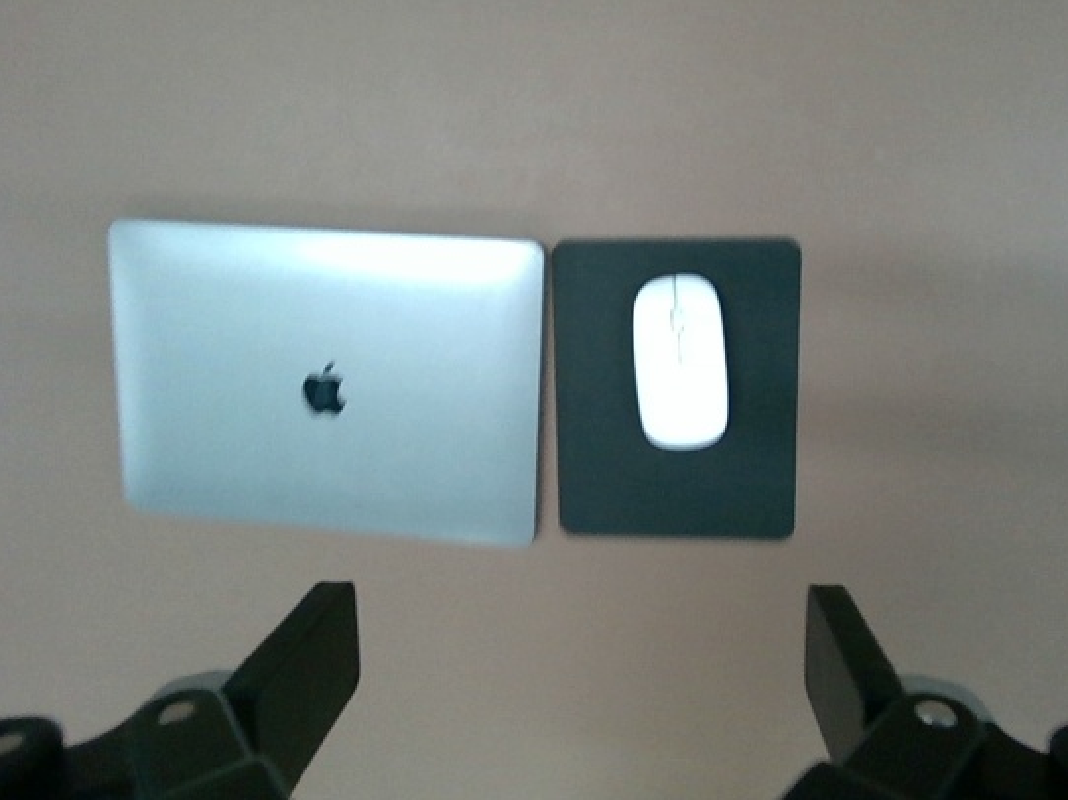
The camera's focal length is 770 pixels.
Input: Told to pick the object farther left in the photo, which should the robot choose: the white mouse or the silver laptop?
Output: The silver laptop.
Input: Scanning this image left to right, as in English, would you reach the silver laptop before or after the centre?
Output: Before.
Input: With a close-up lens at one fixed working distance, which of the silver laptop or the white mouse would take more scanning to image completely?
Output: The silver laptop.
Input: With a close-up lens at one fixed working distance, which of the silver laptop or the white mouse would take less scanning to image completely?
Output: The white mouse.
